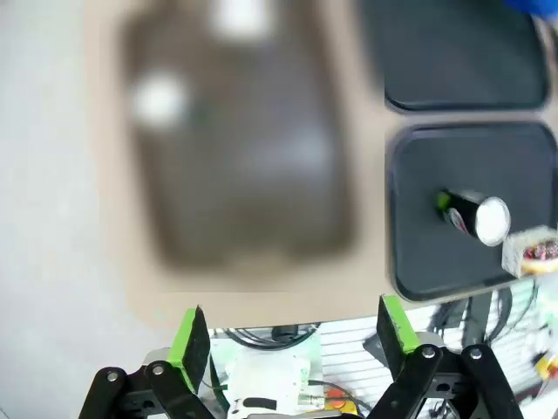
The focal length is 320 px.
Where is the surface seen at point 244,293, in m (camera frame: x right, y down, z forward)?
(-0.051, 0.121, 0.468)

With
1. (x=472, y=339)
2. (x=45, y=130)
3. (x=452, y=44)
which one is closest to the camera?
(x=452, y=44)

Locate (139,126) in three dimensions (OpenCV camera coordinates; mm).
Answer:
(-198, -125, 412)

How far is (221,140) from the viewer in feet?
1.352

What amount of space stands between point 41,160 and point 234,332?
49.9 cm

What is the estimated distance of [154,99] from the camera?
1.319 ft

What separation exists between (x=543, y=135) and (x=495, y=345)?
562mm

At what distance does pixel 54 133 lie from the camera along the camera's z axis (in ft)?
1.383

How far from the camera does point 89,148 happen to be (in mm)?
425

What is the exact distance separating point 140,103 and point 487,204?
46.9cm

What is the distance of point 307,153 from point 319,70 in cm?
11.3

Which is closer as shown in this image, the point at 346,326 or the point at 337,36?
the point at 337,36

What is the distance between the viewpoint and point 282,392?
21.12 inches

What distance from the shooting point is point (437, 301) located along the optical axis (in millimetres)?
452

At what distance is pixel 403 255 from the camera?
44.1 centimetres

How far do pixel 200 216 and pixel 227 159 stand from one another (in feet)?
0.296

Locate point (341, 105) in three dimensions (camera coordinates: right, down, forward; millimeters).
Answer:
(83, -143, 397)

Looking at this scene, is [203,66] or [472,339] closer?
[203,66]

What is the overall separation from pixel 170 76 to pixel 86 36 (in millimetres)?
183

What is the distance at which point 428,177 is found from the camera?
41.4 cm

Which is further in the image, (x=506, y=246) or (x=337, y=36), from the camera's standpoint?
(x=506, y=246)

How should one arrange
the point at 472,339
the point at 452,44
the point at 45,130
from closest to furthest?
the point at 452,44 < the point at 45,130 < the point at 472,339

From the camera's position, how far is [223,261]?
44.9 centimetres
